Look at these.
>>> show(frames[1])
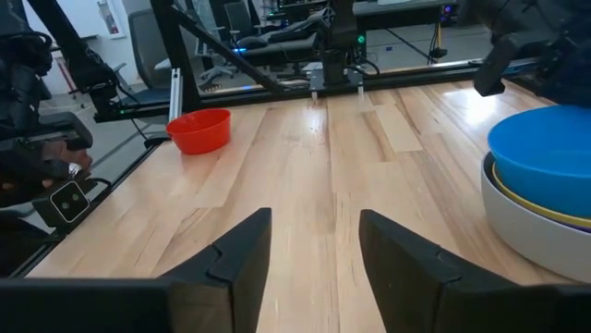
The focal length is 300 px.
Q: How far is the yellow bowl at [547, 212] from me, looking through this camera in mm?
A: 215
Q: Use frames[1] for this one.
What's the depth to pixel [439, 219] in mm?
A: 309
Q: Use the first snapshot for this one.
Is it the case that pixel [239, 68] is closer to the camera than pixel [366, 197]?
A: no
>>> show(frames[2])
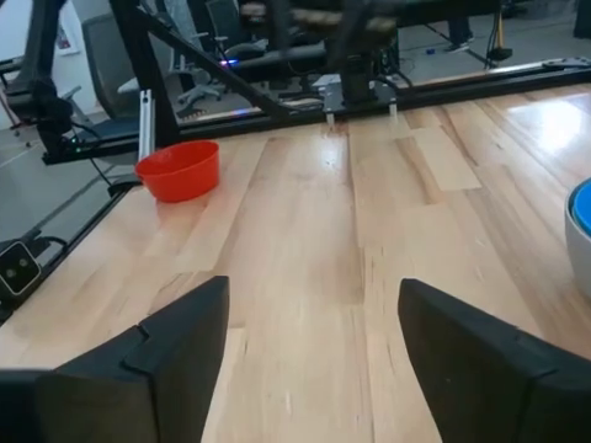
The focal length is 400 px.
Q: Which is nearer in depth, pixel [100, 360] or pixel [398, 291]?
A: pixel [100, 360]
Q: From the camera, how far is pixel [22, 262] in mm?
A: 395
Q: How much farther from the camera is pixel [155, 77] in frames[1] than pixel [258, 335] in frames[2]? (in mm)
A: 1976
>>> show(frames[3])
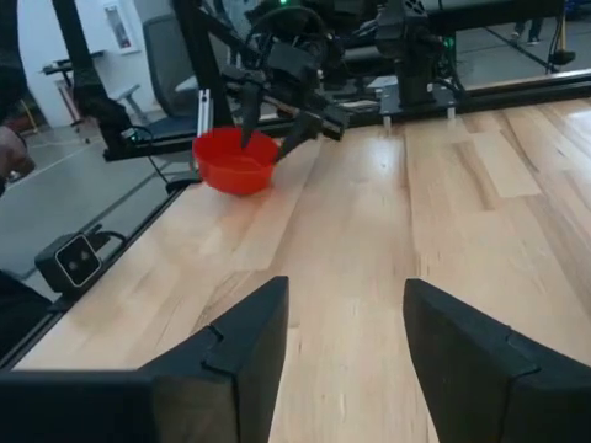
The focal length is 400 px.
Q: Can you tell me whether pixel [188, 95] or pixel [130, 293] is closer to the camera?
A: pixel [130, 293]
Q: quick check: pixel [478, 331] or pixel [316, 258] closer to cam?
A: pixel [478, 331]
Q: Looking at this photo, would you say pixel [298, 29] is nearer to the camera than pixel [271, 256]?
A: no
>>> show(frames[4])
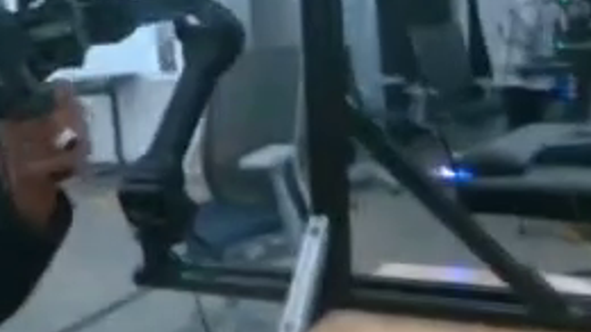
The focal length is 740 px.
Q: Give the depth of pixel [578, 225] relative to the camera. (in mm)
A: 1125
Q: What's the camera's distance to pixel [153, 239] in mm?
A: 949
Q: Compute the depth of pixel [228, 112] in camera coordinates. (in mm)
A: 2724
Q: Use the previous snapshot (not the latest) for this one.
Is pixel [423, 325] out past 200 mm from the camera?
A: no
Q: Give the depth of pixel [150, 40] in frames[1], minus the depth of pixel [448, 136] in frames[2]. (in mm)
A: 1679
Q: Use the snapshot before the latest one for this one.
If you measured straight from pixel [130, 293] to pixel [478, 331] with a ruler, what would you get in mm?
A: 393
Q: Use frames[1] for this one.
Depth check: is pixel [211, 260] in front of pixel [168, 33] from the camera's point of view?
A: yes
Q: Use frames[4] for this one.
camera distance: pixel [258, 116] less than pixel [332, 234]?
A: no
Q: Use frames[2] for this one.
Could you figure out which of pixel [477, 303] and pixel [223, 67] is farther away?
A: pixel [223, 67]
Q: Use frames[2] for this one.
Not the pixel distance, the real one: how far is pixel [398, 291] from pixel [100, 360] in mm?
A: 281
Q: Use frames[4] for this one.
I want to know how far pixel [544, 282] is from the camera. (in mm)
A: 796
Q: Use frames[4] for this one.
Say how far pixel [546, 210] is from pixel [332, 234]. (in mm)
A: 423
